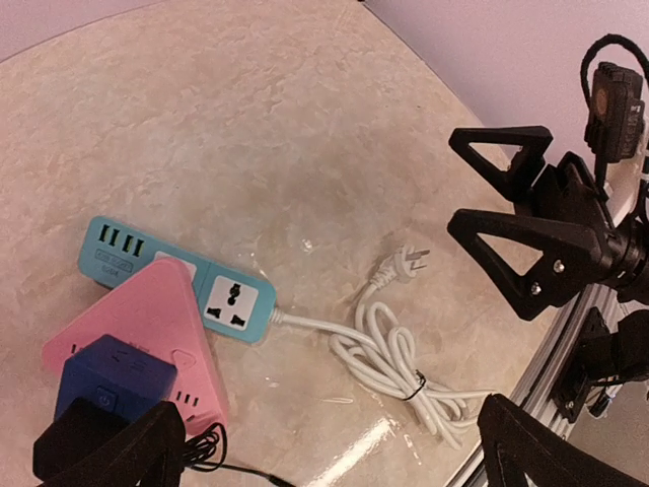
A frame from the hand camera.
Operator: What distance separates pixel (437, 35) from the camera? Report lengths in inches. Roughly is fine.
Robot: 23
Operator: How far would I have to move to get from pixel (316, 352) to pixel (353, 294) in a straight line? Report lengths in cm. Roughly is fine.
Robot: 7
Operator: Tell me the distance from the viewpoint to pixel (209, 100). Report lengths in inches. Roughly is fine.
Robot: 14
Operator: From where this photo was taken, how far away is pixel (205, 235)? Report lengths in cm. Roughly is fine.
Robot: 31
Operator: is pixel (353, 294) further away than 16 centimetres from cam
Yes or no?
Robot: Yes.
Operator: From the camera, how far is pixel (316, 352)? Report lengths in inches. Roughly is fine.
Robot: 12
